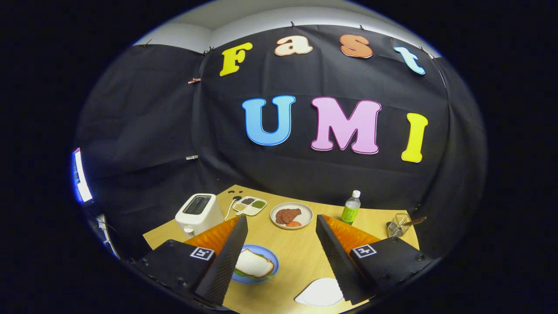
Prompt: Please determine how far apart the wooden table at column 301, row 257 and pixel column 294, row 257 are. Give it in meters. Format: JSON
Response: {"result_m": 0.025}

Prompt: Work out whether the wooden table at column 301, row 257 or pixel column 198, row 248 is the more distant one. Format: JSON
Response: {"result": "wooden table at column 301, row 257"}

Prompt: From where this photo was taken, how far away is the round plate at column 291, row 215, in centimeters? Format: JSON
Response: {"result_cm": 62.1}

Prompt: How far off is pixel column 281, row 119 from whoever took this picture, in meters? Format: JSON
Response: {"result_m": 0.733}

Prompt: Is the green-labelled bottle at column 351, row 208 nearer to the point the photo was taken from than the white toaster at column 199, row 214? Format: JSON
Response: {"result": false}

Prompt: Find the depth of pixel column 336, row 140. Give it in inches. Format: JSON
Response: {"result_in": 26.0}

